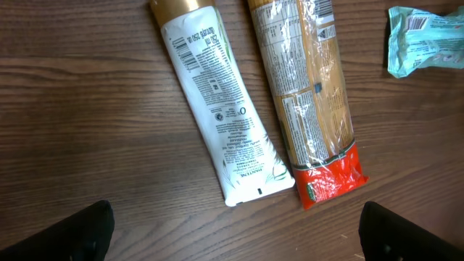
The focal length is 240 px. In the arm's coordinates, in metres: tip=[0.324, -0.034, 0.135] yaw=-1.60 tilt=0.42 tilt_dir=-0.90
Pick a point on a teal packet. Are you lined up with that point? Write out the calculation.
Teal packet: at (425, 40)
Going straight down, the gripper lands at: (183, 138)
Gap right in the picture ~ 0.285 m
Gap up in the picture ~ 0.107 m
Picture right, in the arm's axes = (cos(yaw), sin(yaw)) = (cos(-1.60), sin(-1.60)) = (-0.029, -1.000)
Picture up, in the arm's axes = (-sin(yaw), cos(yaw)) = (1.000, -0.029)
Move = gap right * picture right + gap up * picture up = 0.285 * (-0.029, -1.000) + 0.107 * (1.000, -0.029) = (0.099, -0.288) m
New position = tip + move = (0.324, -0.034) + (0.099, -0.288) = (0.423, -0.322) m
Length of the move = sqrt(0.099**2 + (-0.288)**2) = 0.305 m
Lined up (within 0.02 m)? 0.305 >= 0.02, so no
